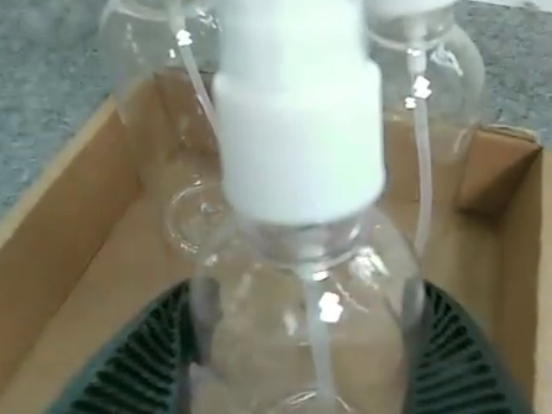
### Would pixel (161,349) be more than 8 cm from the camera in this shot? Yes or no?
Yes.

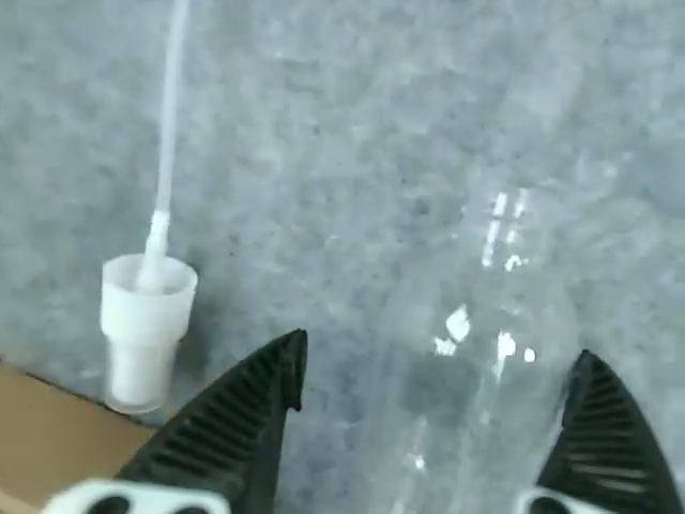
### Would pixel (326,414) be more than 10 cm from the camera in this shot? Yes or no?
Yes.

